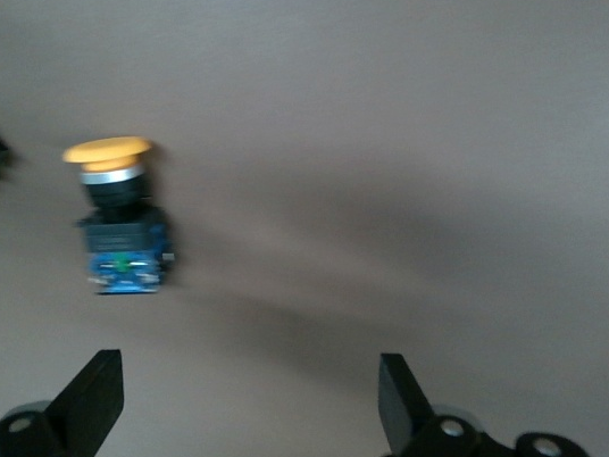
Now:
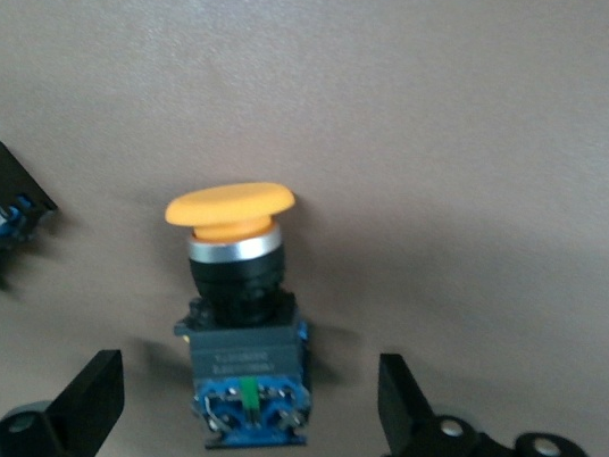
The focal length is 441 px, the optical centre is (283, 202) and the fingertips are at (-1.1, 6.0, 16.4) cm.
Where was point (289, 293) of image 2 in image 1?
[148, 203]
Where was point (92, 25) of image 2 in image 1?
[26, 27]
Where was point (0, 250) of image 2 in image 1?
out of view
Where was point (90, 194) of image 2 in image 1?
[29, 140]
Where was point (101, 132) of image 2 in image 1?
[34, 101]
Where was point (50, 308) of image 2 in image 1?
[8, 213]
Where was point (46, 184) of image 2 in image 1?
[0, 133]
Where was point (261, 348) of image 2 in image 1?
[125, 235]
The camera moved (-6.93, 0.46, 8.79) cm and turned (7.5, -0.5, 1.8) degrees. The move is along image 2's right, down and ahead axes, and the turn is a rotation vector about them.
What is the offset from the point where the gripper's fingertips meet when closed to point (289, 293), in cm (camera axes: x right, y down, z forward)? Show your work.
Match in image 1: (148, 203)
Lens distortion: small
Corrected for the turn = (148, 203) rotated by (-7.5, 0.5, -1.8) degrees = (152, 265)
Parallax in x = 152 - 289 = -137 px
Pixels from centre = 152 - 283 = -131 px
Depth = (focal length * move right - pixels from centre * move ahead) / parallax = (441 * (-6.93) - (-131) * 8.79) / (-137) = (-3056.13 - (-1151.49)) / (-137) = -1904.64 / (-137) = 13.9 cm
Right of the camera = (x - centre x) * depth / focal length = (289 - 283) * 13.9 / 441 = 0.2 cm
Down from the camera = (y - centre y) * depth / focal length = (293 - 202) * 13.9 / 441 = 2.9 cm
Offset = (right, down, depth) - fingertips = (0.2, 2.9, 13.9) - (-1.1, 6.0, 16.4) = (1.3, -3.1, -2.5) cm
Between the fingers? no
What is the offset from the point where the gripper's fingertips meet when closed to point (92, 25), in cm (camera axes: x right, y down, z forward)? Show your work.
Match in image 1: (26, 27)
Lens distortion: small
Corrected for the turn = (26, 27) rotated by (-7.5, 0.5, -1.8) degrees = (37, 99)
Parallax in y = 99 - 25 = 74 px
Pixels from centre = 99 - 202 = -103 px
Depth = (focal length * move down - pixels from centre * move ahead) / parallax = (441 * 0.46 - (-103) * 8.79) / 74 = (202.86 - (-905.37)) / 74 = 1108.23 / 74 = 15.0 cm
Right of the camera = (x - centre x) * depth / focal length = (92 - 283) * 15.0 / 441 = -6.5 cm
Down from the camera = (y - centre y) * depth / focal length = (25 - 202) * 15.0 / 441 = -6.0 cm
Offset = (right, down, depth) - fingertips = (-6.5, -6.0, 15.0) - (-1.1, 6.0, 16.4) = (-5.4, -12.0, -1.4) cm
Between the fingers? no
